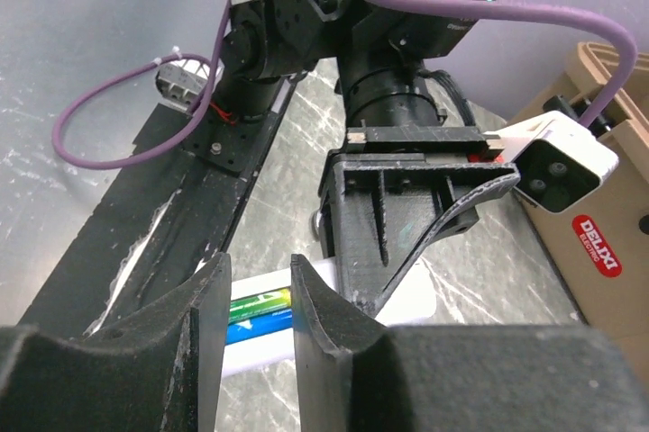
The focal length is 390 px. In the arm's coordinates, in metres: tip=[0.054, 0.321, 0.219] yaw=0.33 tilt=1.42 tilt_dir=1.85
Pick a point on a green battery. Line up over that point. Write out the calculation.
Green battery: at (260, 305)
Where the gripper would land: (187, 360)
Gap right in the picture: about 0.016 m
Gap up in the picture: about 0.000 m
Picture right, in the arm's axes = (cos(yaw), sin(yaw)) = (cos(0.33), sin(0.33)) = (0.946, 0.324)
Picture up, in the arm's axes = (-sin(yaw), cos(yaw)) = (-0.324, 0.946)
Move = gap right * picture right + gap up * picture up = 0.016 * (0.946, 0.324) + 0.000 * (-0.324, 0.946) = (0.015, 0.005) m
Goal = tip + move = (0.054, 0.321) + (0.015, 0.005) = (0.069, 0.326) m
Distance to move = sqrt(0.015^2 + 0.005^2) = 0.016 m
Already lined up (within 0.02 m)? 0.016 < 0.02, so yes
